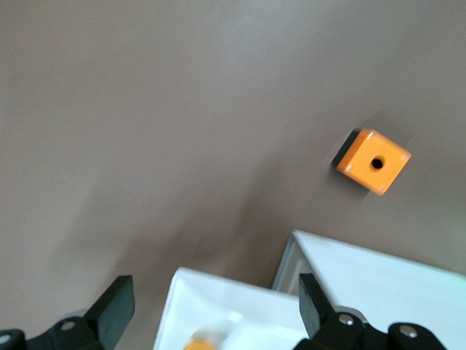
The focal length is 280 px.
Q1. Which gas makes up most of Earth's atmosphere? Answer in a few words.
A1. nitrogen

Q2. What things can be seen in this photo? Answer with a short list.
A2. orange and black block, white containers, black gripper fingers

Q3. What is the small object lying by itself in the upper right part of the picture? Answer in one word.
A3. block

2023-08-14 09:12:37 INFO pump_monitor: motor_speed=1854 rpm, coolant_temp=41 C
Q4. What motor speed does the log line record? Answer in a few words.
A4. 1854 rpm

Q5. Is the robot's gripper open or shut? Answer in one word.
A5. open

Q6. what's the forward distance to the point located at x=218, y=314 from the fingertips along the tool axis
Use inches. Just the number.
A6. 5.1

